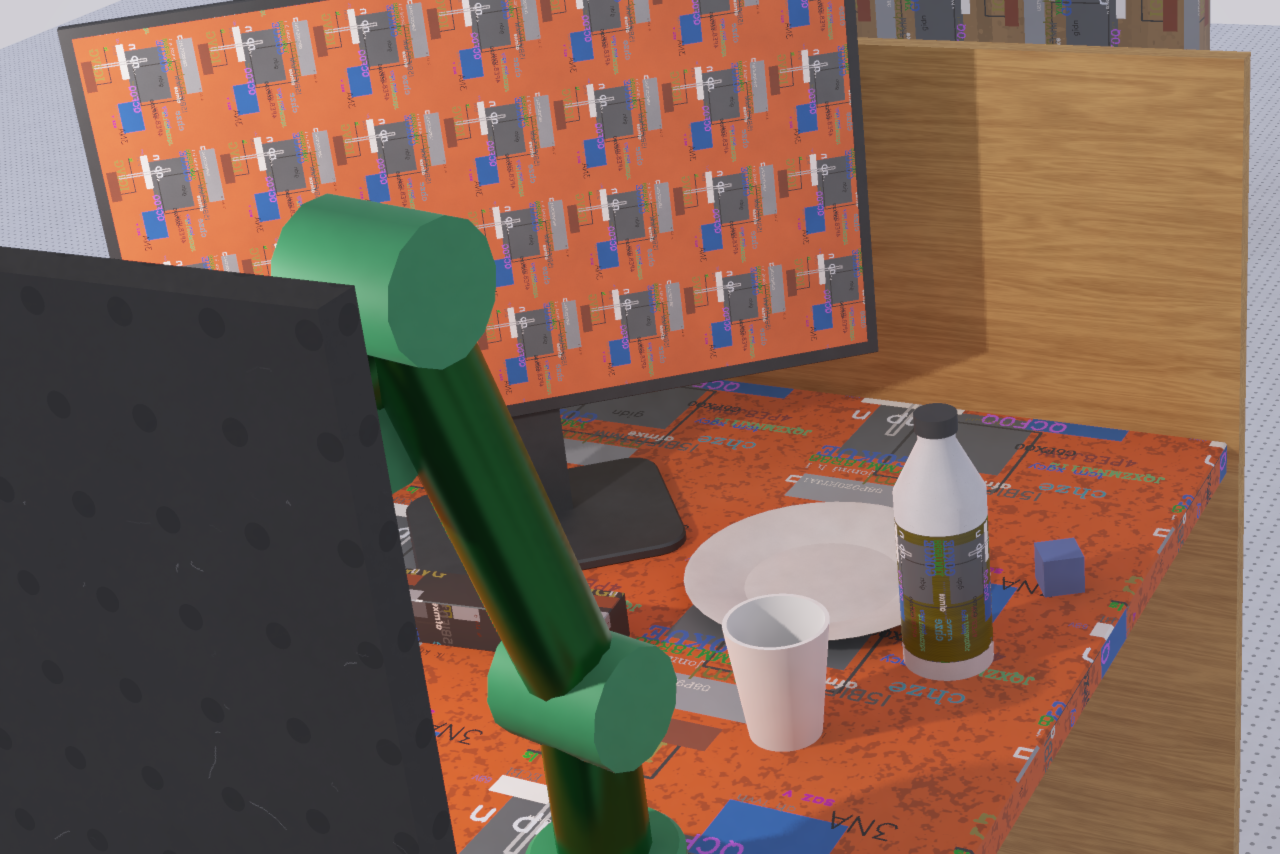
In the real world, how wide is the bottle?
0.06 meters.
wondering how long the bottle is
0.20 meters.
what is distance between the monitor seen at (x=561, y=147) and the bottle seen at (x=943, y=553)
0.44 meters.
